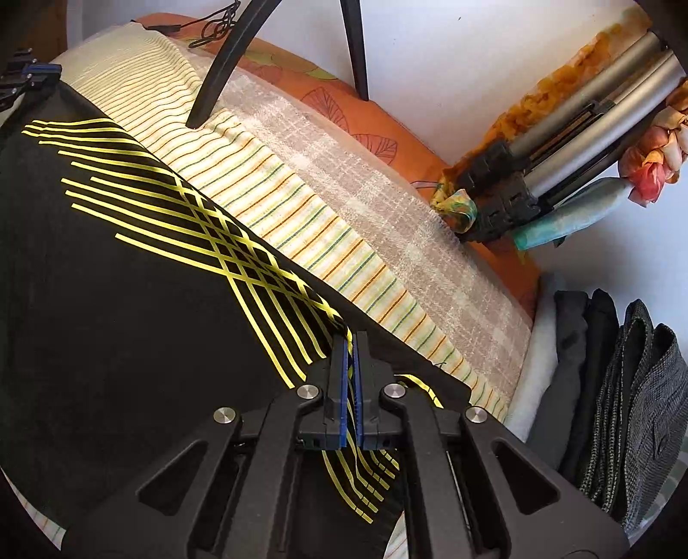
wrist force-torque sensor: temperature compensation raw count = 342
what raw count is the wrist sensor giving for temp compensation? The temperature compensation raw count is 342.
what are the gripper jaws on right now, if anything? The jaws are at the black fabric with yellow lines, and seem to be pinching a fold of it.
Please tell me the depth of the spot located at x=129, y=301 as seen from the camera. about 92 mm
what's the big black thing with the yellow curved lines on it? It's a piece of black fabric, possibly a garment, with a yellow line pattern.
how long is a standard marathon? A standard marathon is about 42.2 km long.
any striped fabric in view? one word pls Yes
